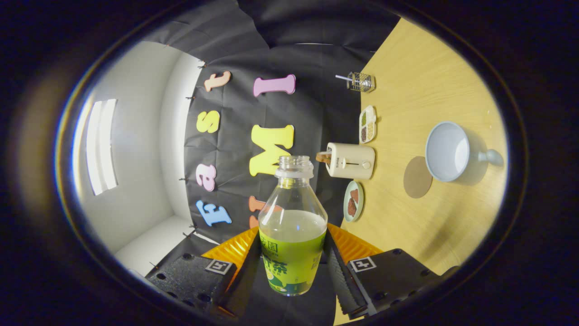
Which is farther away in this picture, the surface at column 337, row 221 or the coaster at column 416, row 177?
the surface at column 337, row 221
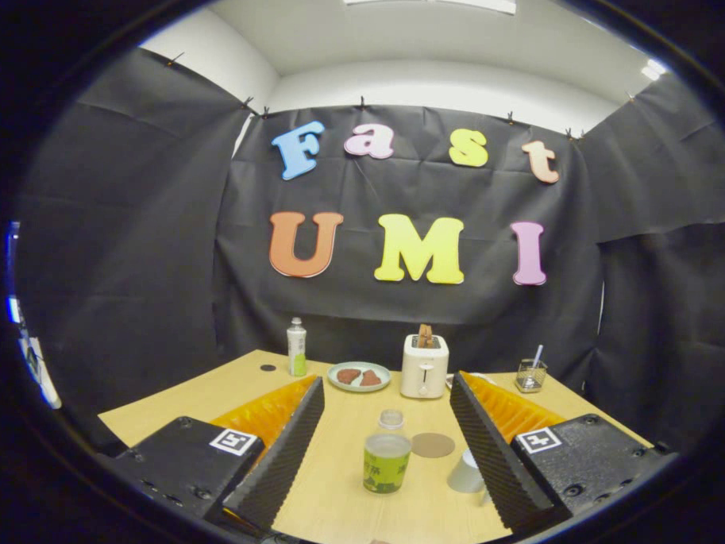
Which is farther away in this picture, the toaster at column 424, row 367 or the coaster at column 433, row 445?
the toaster
